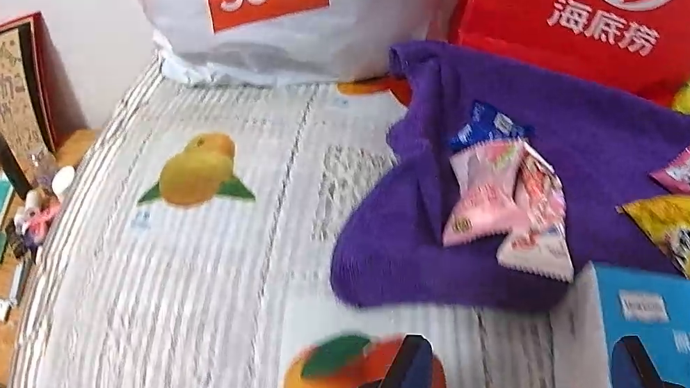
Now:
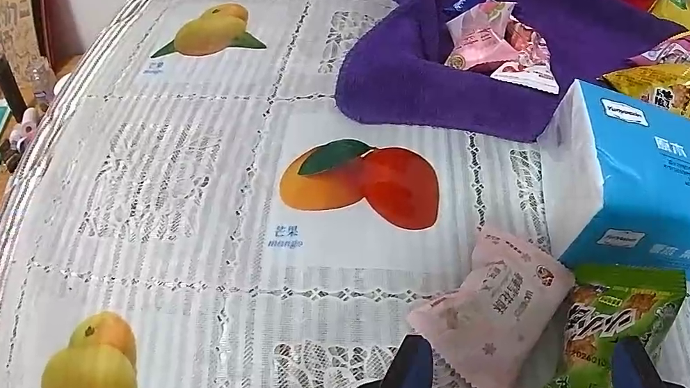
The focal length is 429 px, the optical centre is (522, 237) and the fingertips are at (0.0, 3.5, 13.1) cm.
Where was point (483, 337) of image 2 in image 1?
out of view
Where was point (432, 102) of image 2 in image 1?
[435, 287]
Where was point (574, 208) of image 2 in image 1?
out of view
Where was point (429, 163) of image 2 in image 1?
[435, 354]
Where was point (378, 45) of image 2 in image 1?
[373, 221]
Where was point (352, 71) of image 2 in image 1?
[347, 255]
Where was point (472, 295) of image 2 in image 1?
out of view
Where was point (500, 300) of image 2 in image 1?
out of view
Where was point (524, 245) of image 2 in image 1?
out of view
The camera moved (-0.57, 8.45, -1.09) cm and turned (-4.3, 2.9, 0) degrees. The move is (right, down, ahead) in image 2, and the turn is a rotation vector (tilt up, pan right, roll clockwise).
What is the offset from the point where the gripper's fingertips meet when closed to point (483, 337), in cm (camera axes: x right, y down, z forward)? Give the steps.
In image 1: out of view, so can't triangulate
Estimated depth ≈ 17.2 cm
Right of the camera = (x − centre x) × depth / focal length = (483 − 522) × 17.2 / 429 = -1.6 cm
Down from the camera = (y − centre y) × depth / focal length = (337 − 237) × 17.2 / 429 = 4.0 cm
From the fingertips = (right, down, depth) − fingertips = (-1.6, 4.0, 17.2) − (0.0, 3.5, 13.1) = (-1.6, 0.5, 4.1) cm
Between the fingers? no
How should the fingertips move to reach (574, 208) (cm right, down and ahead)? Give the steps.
In image 1: out of view, so can't triangulate
Estimated depth ≈ 20.4 cm
Right of the camera = (x − centre x) × depth / focal length = (574 − 522) × 20.4 / 429 = 2.5 cm
Down from the camera = (y − centre y) × depth / focal length = (208 − 237) × 20.4 / 429 = -1.4 cm
From the fingertips = (right, down, depth) − fingertips = (2.5, -1.4, 20.4) − (0.0, 3.5, 13.1) = (2.5, -4.9, 7.3) cm
Between the fingers? no
